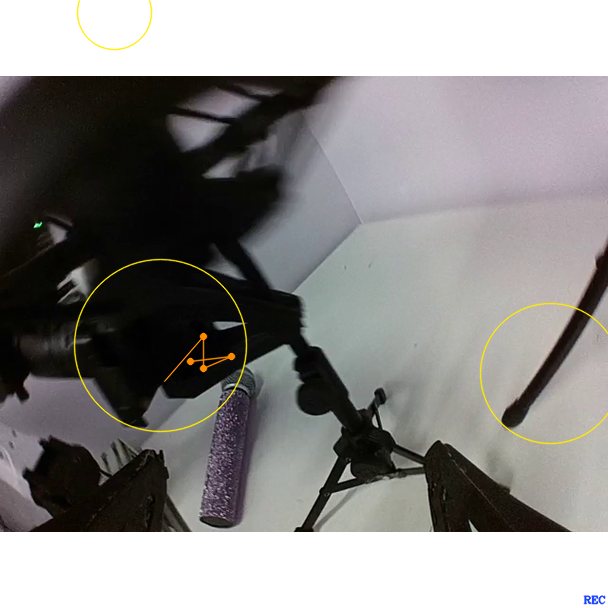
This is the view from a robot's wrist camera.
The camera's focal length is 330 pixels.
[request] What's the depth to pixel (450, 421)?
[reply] The camera sees pixel (450, 421) at a depth of 0.263 metres.
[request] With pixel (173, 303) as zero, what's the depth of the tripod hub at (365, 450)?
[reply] Relative to the camera, the tripod hub at (365, 450) is deeper than pixel (173, 303) by 0.067 metres.
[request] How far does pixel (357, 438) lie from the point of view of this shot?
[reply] The distance from the camera to pixel (357, 438) is 0.208 metres.
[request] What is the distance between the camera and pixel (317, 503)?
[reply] Along the camera's viewing axis, pixel (317, 503) is 0.239 metres out.
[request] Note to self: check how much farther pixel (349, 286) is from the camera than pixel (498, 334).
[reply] Pixel (349, 286) sits deeper in the scene than pixel (498, 334), by 0.262 metres.
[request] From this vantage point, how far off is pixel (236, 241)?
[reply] The depth of pixel (236, 241) is 0.148 metres.
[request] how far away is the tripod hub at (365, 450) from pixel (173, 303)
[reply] Pixel (173, 303) and the tripod hub at (365, 450) are 0.160 metres apart.
